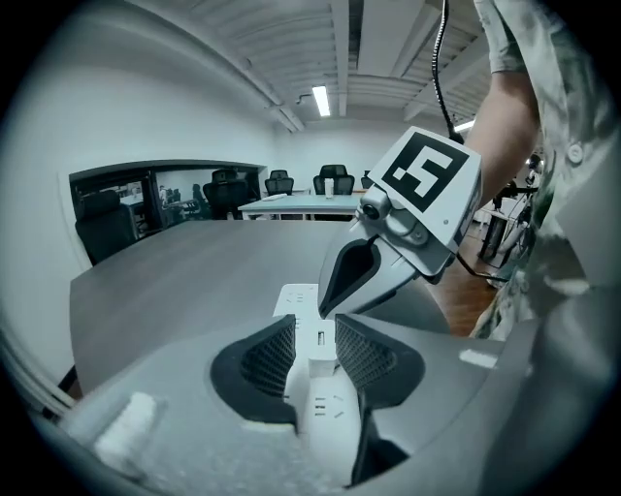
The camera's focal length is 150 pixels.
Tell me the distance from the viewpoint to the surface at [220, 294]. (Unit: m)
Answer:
Roughly 0.228 m from the viewpoint.
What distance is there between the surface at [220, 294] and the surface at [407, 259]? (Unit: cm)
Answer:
My estimate is 27.7 cm.
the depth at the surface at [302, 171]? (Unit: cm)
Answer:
Somewhere near 358.5 cm.
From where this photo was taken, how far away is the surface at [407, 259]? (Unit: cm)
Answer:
It's about 10.4 cm away.
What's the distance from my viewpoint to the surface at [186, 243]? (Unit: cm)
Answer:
Depth: 44.8 cm.
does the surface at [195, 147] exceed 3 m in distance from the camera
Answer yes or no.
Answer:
No
